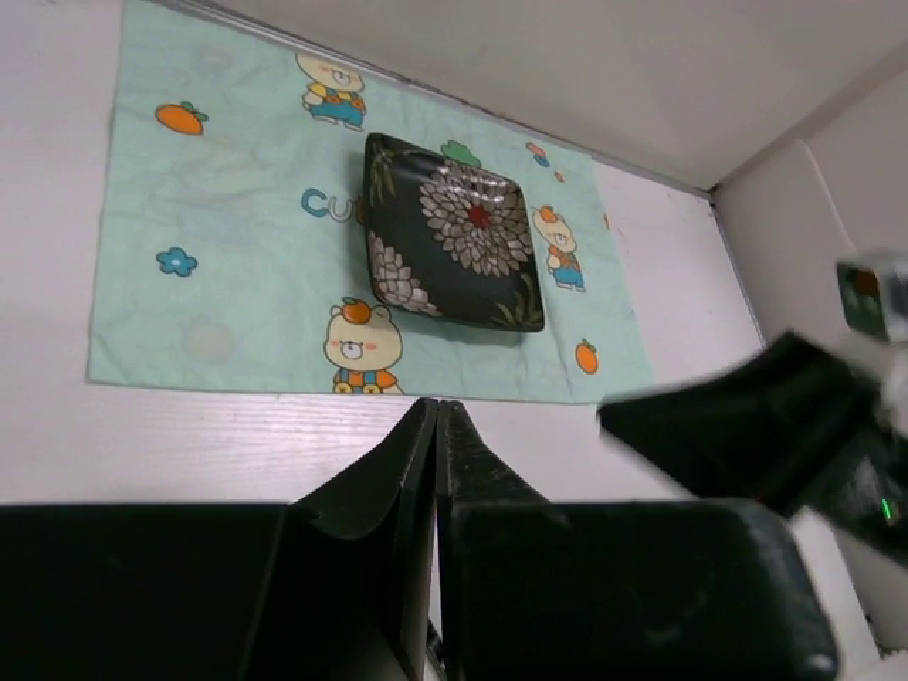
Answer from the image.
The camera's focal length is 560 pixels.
How far the fingers are from the plate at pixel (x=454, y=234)?
A. 0.253 m
B. 0.433 m
-> B
